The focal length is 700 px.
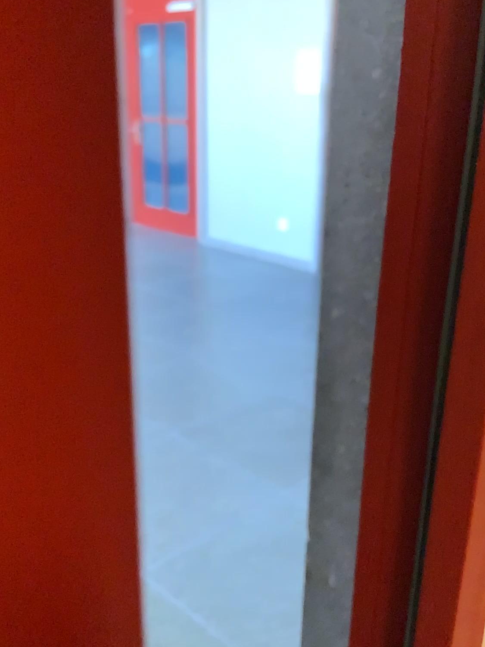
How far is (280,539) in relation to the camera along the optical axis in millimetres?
2447

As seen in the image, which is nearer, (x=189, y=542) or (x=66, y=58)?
(x=66, y=58)

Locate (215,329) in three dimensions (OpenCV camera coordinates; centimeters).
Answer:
(-18, 4, 461)

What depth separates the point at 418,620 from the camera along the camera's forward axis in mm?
280

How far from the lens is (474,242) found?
233mm

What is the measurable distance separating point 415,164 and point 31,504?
0.23 m

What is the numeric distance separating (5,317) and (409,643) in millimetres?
216

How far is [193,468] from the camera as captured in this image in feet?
9.49

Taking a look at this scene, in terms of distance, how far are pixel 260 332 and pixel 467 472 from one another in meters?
4.22

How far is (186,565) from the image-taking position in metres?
2.29

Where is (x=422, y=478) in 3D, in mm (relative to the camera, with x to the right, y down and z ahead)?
(71, 61, 276)

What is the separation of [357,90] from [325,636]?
1.12ft

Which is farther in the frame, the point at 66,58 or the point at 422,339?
the point at 66,58

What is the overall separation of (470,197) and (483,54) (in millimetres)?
44

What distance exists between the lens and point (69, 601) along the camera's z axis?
1.22ft

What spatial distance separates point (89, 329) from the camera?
0.34 m

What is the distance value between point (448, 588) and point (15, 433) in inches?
7.7

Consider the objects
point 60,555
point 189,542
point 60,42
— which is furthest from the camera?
point 189,542

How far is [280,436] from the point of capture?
10.4 feet

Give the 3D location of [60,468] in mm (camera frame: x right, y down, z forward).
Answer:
(-90, 72, 346)

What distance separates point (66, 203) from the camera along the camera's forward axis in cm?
31

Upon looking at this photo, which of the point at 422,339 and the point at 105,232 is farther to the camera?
the point at 105,232

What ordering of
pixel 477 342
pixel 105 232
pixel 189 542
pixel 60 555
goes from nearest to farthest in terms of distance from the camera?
pixel 477 342, pixel 105 232, pixel 60 555, pixel 189 542
